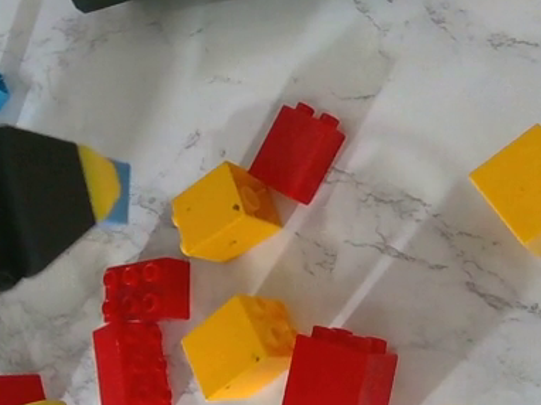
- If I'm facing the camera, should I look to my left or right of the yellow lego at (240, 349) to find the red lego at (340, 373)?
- Left.
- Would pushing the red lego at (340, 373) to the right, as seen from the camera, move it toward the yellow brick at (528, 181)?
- Yes.
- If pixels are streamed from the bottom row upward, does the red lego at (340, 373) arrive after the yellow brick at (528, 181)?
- No.
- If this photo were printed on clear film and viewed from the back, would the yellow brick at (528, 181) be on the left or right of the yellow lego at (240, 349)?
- Left.
